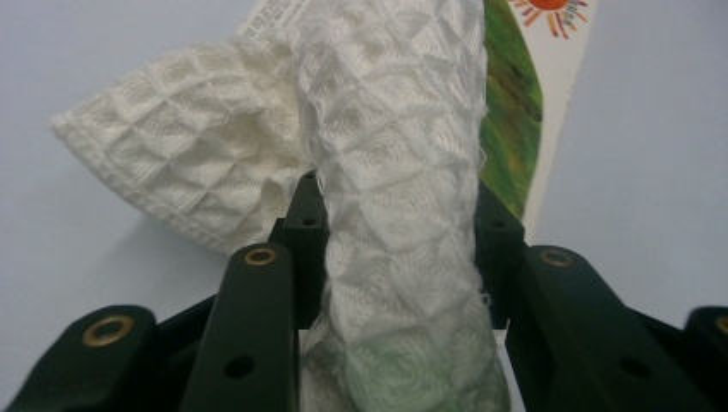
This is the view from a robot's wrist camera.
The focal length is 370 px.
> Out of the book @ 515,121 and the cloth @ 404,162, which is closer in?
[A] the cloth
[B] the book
A
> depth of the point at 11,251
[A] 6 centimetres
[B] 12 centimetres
B
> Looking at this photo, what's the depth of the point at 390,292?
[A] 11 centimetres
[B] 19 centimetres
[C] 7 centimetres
C
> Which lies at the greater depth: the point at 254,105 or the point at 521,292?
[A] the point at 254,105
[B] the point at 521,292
A
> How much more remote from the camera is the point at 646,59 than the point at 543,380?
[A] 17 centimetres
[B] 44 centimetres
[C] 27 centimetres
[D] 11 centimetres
D
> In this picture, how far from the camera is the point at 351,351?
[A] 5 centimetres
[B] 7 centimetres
B
